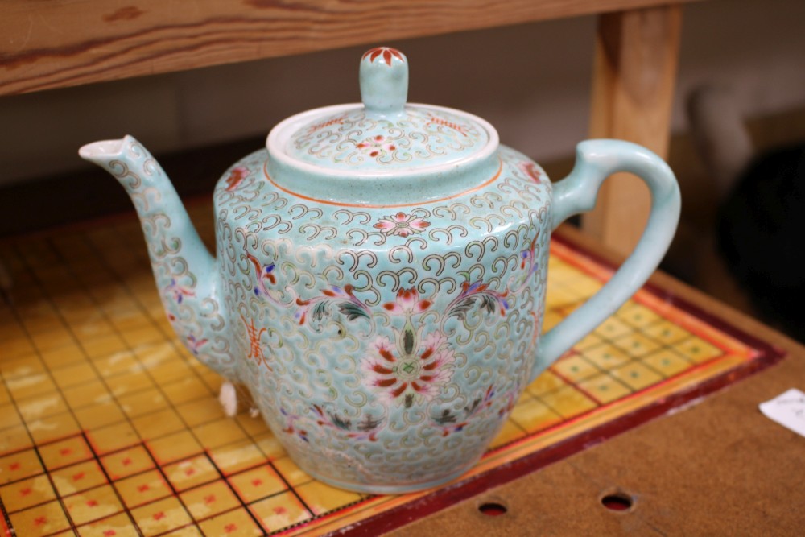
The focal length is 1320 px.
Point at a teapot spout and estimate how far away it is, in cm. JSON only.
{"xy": [171, 249], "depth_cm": 47.6}
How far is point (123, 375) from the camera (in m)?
0.567
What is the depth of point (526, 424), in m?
0.534
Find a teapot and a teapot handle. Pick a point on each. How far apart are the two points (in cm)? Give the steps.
Teapot: pixel (381, 276), depth ≈ 42.9 cm
Teapot handle: pixel (645, 250), depth ≈ 49.4 cm
Gap in the image plane ≈ 9.8 cm
Depth gap = 49.4 − 42.9 = 6.5 cm
Distance = √(gap in the image plane² + depth gap²) = √(9.8² + 6.5²) = 11.8 cm
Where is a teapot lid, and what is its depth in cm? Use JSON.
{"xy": [379, 140], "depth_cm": 45.5}
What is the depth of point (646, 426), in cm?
53.2
